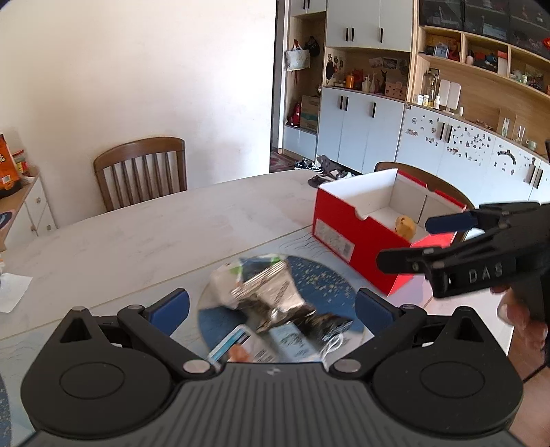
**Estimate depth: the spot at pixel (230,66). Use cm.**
around 112.5 centimeters

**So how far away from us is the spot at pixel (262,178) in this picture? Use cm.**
around 75.1 centimeters

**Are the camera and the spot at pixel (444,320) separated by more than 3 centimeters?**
yes

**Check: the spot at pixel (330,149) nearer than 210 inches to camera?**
yes

